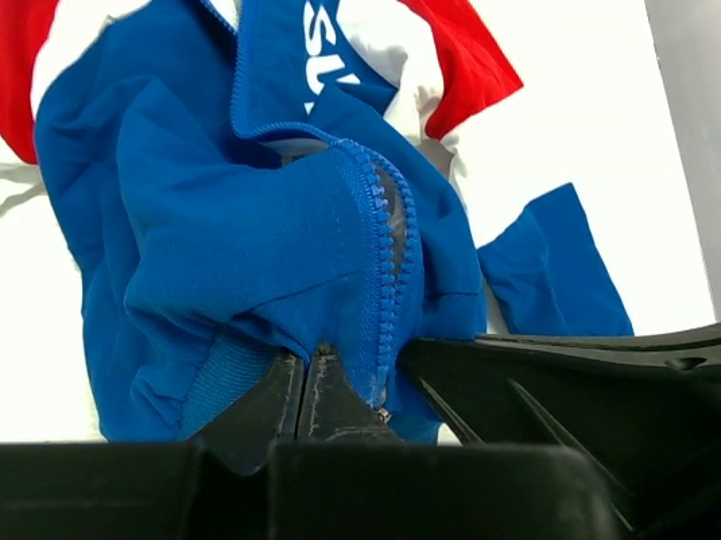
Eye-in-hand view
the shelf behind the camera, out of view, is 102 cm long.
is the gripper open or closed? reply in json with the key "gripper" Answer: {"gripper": "open"}
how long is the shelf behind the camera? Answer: the shelf behind the camera is 102 cm long.
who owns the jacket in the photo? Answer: can't tell from the photo
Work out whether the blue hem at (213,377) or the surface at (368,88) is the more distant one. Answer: the surface at (368,88)
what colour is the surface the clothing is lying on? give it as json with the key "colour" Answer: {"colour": "white"}
